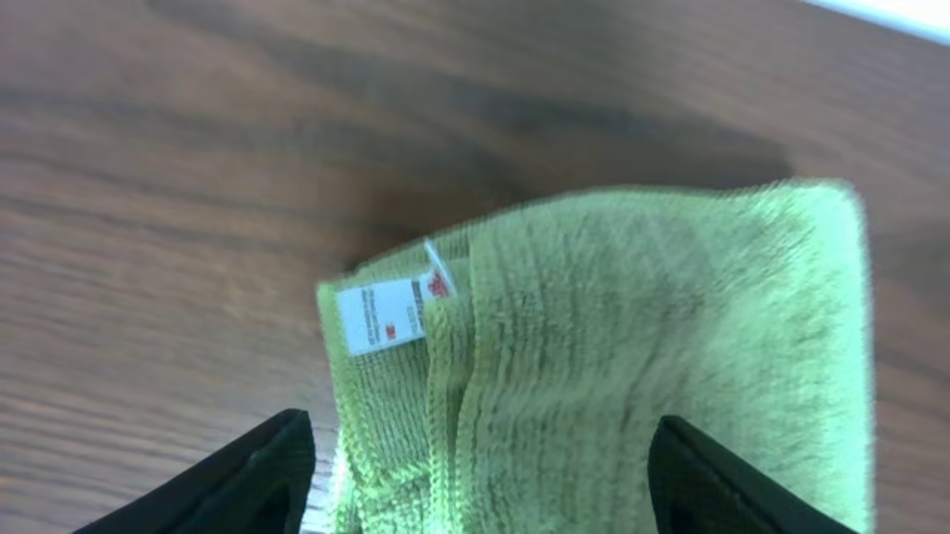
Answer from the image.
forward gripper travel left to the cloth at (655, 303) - 4.7 cm
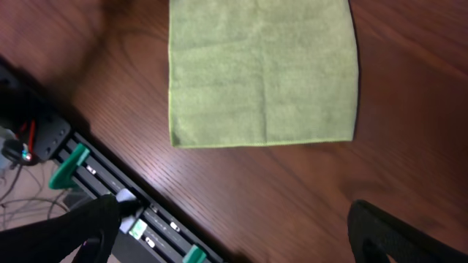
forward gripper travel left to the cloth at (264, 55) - 31.3 cm
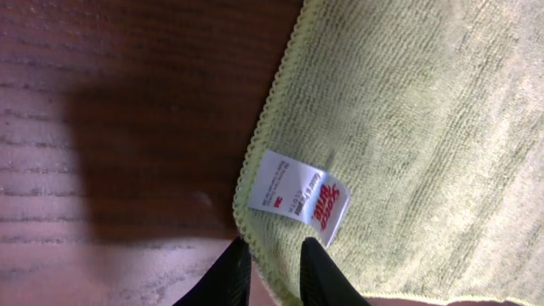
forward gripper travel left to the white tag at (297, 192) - 1.6 cm
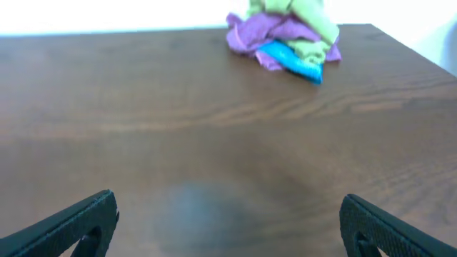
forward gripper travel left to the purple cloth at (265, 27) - 38.9 cm
